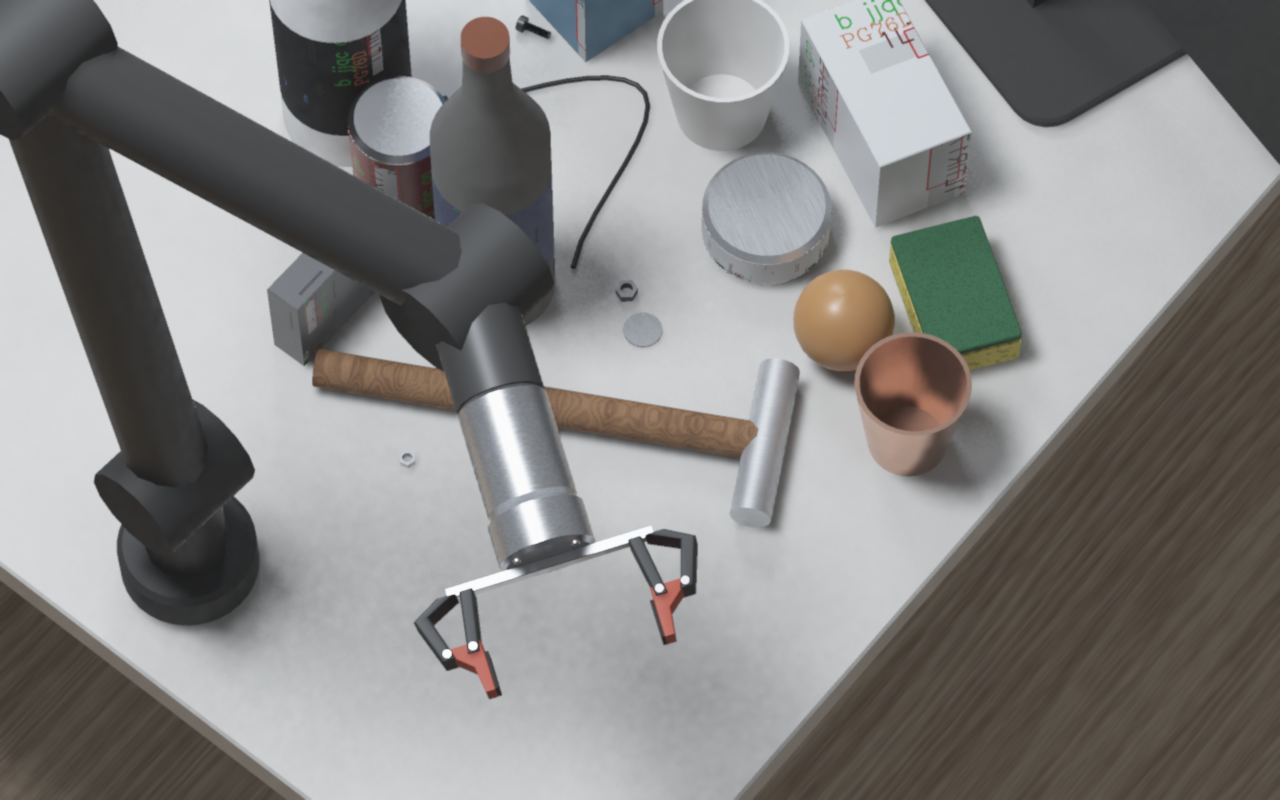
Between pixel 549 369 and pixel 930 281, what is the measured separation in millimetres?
255

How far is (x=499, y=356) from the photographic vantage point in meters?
2.83

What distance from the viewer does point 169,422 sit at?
118.50 inches

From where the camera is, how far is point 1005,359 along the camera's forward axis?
3.27m

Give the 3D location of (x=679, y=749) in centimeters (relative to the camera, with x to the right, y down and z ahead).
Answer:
(2.5, 21.9, 314.5)

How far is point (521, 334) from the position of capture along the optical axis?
111.86 inches

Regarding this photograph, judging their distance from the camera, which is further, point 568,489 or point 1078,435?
point 1078,435

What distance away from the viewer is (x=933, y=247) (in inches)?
129.08

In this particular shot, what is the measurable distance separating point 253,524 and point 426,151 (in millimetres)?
263

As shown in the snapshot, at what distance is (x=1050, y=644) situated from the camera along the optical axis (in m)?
3.93

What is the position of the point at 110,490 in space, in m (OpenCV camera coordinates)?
(-0.325, 0.056, 3.080)

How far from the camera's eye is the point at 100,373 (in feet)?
9.73

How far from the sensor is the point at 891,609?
319.1 cm

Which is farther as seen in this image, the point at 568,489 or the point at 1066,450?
the point at 1066,450

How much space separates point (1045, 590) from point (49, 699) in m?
0.79

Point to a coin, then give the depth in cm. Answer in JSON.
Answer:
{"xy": [642, 330], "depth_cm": 328.5}

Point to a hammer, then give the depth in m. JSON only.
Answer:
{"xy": [618, 418], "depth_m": 3.229}

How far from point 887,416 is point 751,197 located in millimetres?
173

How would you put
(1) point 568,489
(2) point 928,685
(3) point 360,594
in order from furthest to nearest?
(2) point 928,685 > (3) point 360,594 > (1) point 568,489
